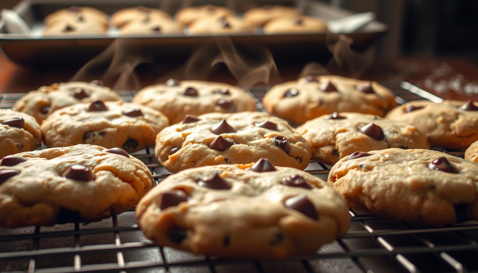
Prompt: What is the longest dimension of the chocolate chip at column 302, row 205?
Response: About 1.2 centimetres

Prompt: distance camera the chocolate chip at column 302, row 205
Response: About 24.2 centimetres

